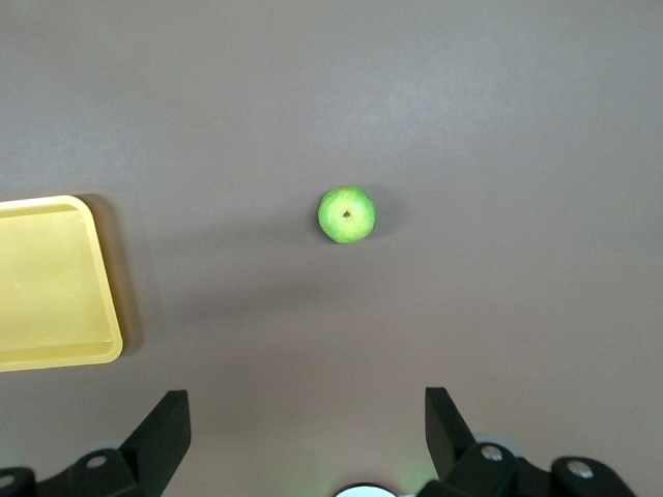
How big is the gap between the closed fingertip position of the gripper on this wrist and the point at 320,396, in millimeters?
517

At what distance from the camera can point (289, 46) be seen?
0.53 meters

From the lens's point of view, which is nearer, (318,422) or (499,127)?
(499,127)

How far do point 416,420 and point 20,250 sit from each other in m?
0.68

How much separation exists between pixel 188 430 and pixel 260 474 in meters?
0.63

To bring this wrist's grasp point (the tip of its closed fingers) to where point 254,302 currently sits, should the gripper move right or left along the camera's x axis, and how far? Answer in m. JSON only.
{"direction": "left", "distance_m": 0.112}

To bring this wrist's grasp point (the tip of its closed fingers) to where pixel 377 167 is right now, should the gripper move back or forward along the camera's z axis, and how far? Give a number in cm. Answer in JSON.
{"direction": "forward", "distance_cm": 40.0}

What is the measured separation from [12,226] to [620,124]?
888 mm

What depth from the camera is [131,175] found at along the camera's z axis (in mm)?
584

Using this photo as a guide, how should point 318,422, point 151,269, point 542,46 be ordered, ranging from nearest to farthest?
point 542,46, point 151,269, point 318,422

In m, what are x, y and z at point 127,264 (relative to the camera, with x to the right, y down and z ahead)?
(-0.318, 0.022, 0.615)

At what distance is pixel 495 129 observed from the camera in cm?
54.4

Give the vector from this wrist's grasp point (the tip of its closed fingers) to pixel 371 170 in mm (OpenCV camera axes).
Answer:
(63, -172, 401)

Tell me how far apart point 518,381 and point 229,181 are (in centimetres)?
53.9

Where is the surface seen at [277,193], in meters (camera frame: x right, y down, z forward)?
(-0.082, -0.082, 0.579)

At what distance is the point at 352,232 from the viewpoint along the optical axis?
521 mm

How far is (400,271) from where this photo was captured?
0.60m

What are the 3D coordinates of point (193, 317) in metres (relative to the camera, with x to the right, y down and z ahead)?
(-0.222, 0.106, 0.630)

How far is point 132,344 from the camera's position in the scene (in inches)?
25.40

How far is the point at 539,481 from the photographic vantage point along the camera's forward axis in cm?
10.0

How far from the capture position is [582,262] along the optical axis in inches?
22.79

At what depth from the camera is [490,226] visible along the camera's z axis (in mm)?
574

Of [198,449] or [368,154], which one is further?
[198,449]

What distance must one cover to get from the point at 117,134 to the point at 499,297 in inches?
23.92

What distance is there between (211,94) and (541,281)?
1.782 ft

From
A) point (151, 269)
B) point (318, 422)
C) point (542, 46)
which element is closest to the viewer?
point (542, 46)

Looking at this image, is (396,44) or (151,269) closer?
(396,44)
